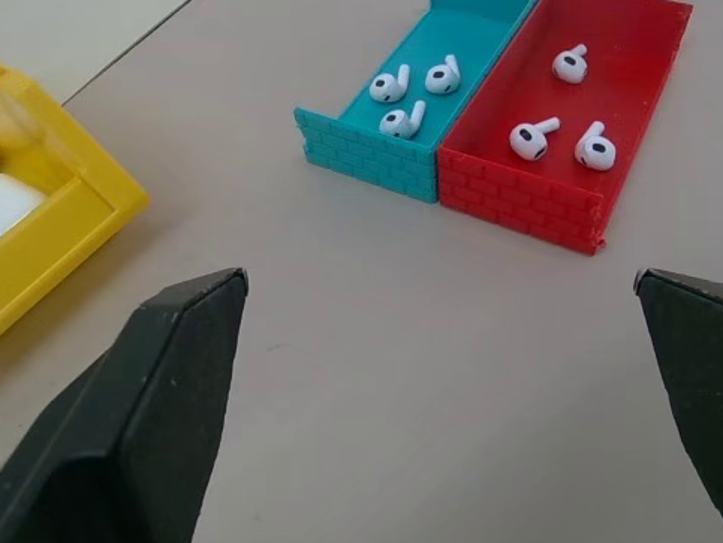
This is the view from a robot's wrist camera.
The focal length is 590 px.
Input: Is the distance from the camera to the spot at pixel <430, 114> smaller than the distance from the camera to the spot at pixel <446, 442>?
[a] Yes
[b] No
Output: [b] No
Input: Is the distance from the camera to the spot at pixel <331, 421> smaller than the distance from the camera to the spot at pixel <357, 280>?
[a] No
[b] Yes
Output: [b] Yes
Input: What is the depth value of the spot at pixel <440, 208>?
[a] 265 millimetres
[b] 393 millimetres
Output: [a] 265 millimetres
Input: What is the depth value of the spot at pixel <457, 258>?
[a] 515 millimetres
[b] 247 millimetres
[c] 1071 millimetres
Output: [b] 247 millimetres
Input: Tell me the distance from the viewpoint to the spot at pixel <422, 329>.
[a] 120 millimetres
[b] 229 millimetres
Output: [b] 229 millimetres
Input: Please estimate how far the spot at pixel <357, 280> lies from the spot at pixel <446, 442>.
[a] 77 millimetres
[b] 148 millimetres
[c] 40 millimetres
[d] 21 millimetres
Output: [a] 77 millimetres
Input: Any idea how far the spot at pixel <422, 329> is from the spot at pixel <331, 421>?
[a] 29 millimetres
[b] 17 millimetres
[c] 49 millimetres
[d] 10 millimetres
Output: [c] 49 millimetres
